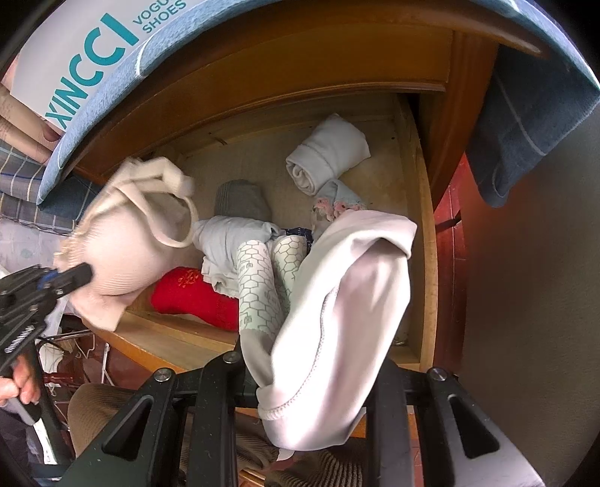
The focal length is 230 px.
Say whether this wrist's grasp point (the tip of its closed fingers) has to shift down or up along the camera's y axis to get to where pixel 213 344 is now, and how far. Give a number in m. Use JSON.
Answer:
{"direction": "down", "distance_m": 0.043}

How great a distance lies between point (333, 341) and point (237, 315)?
16.2 centimetres

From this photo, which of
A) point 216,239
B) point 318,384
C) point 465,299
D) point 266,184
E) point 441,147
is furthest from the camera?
point 465,299

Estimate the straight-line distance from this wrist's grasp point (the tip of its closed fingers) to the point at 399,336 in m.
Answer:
0.123

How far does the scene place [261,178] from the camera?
284mm

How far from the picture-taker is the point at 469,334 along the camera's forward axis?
28.1 centimetres

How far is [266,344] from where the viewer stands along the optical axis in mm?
77

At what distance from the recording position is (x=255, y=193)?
0.252 metres

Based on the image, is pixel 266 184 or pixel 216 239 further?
pixel 266 184

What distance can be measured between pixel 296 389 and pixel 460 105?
0.178m

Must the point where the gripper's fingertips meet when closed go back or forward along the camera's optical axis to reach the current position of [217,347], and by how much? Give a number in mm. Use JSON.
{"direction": "forward", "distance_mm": 48}

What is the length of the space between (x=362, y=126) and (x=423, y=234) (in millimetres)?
185

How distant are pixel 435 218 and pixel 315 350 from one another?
1.620 ft

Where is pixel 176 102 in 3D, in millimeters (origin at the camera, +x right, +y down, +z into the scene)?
(-89, -110, 123)

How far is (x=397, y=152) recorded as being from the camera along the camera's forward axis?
237 mm

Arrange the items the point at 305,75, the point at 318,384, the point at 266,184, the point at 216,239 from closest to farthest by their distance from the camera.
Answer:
the point at 318,384
the point at 305,75
the point at 216,239
the point at 266,184

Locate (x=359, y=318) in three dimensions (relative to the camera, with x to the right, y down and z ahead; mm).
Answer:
(20, 21, 72)

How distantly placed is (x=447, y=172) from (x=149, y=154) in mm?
400

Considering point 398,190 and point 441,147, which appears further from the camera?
point 398,190

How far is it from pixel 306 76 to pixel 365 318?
0.135 meters

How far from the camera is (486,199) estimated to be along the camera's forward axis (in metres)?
0.149

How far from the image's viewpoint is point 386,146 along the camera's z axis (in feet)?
0.797

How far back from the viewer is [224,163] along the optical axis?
31.3 cm

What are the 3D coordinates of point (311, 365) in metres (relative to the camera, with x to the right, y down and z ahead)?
(0.004, 0.035, 0.066)

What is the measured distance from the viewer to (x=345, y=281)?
0.076 metres

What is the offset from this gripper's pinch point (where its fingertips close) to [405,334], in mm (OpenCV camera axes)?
(100, 41, 66)
